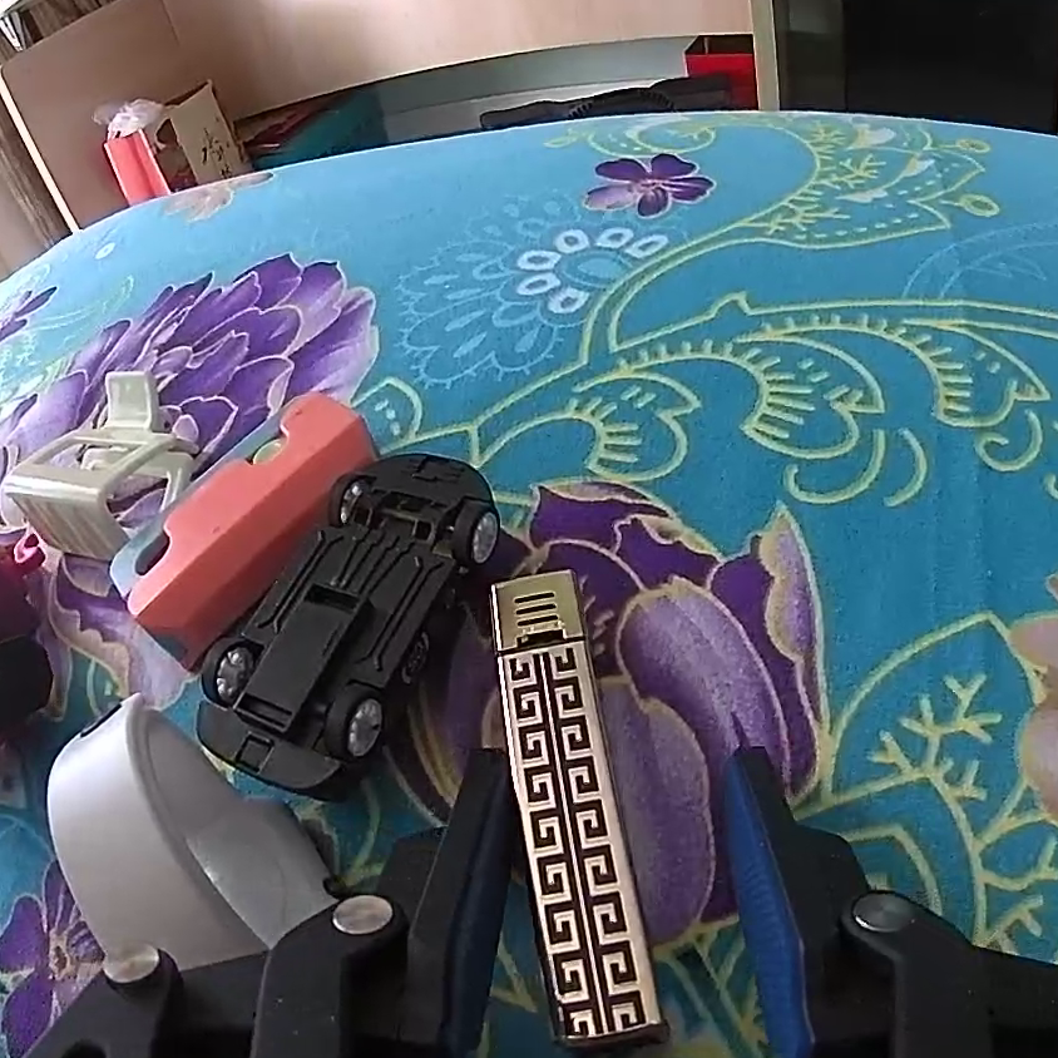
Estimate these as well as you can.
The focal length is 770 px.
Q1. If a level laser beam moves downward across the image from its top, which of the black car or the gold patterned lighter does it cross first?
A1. The black car

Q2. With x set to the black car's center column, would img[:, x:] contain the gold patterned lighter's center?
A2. Yes

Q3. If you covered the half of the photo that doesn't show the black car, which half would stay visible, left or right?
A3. Left

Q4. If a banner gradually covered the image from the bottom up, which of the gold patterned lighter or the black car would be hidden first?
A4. The gold patterned lighter

